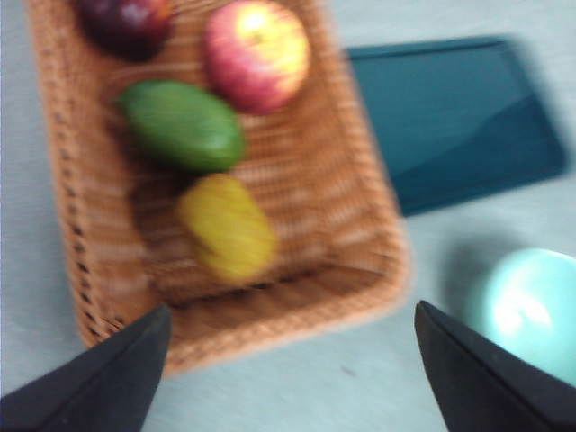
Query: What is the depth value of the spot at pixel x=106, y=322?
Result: 211 mm
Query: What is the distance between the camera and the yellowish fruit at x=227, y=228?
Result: 246 mm
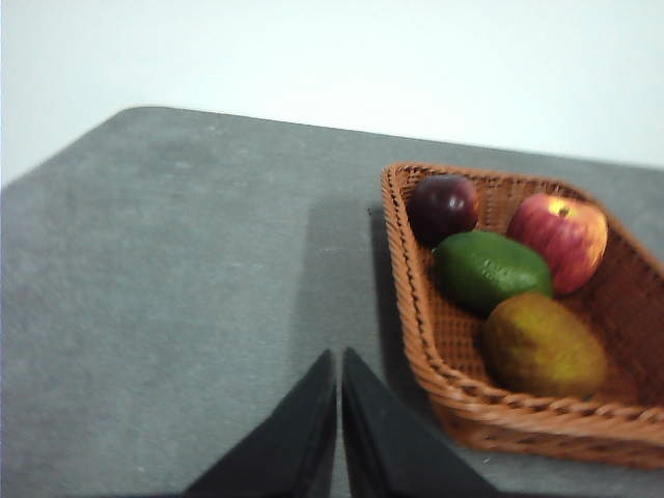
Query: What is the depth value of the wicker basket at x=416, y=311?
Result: 252 mm
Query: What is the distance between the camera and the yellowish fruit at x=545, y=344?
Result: 254 mm
